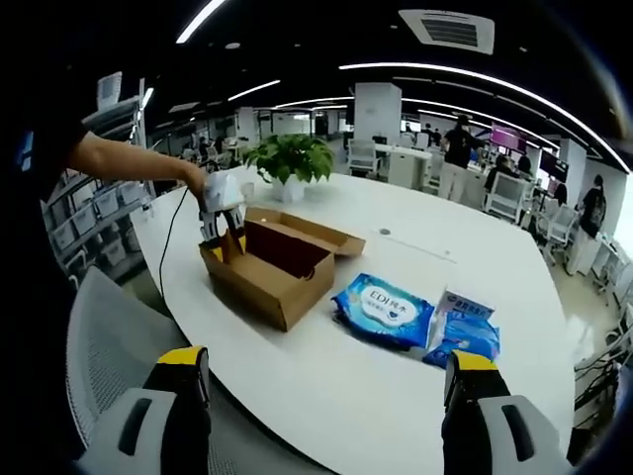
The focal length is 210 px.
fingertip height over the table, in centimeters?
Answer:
20 cm
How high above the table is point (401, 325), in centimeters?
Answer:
4 cm
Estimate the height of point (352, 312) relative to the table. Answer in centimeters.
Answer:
3 cm
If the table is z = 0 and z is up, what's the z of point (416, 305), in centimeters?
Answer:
3 cm
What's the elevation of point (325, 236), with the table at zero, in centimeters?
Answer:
2 cm
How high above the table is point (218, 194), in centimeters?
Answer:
22 cm
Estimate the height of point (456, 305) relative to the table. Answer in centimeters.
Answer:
4 cm
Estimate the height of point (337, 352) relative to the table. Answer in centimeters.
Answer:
0 cm
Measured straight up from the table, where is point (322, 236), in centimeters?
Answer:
2 cm
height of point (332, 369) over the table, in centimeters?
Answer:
0 cm
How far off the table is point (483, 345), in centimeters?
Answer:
6 cm
